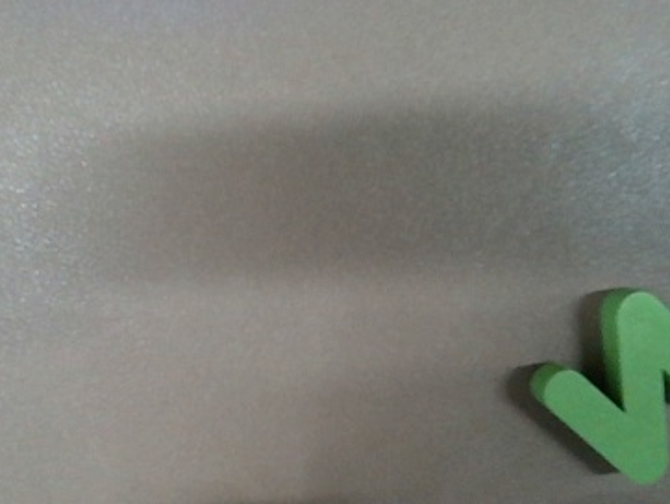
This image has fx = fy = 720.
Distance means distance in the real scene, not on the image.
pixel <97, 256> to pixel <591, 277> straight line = 10cm
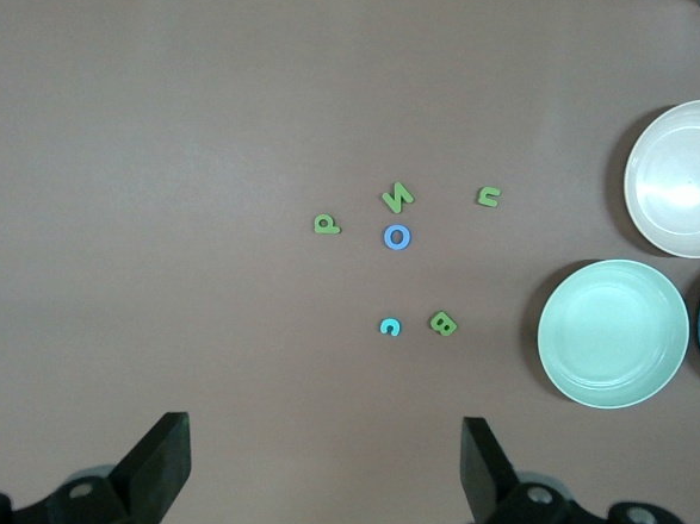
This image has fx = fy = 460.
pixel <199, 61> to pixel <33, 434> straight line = 55cm
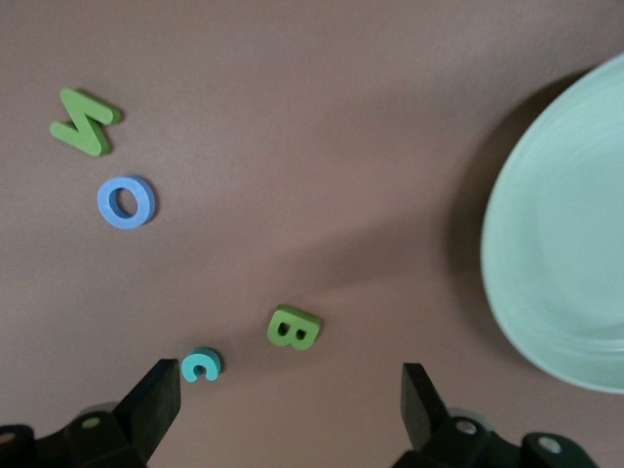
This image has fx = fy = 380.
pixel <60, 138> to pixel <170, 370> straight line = 16cm
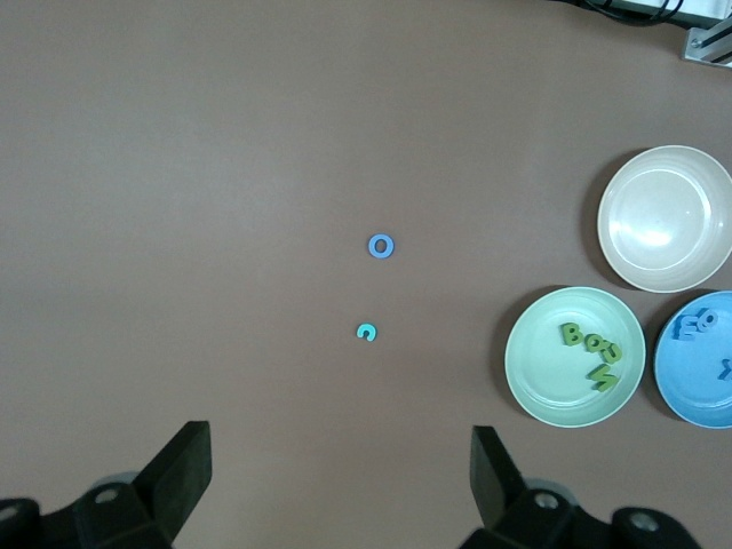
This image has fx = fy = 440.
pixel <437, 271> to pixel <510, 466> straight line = 50cm
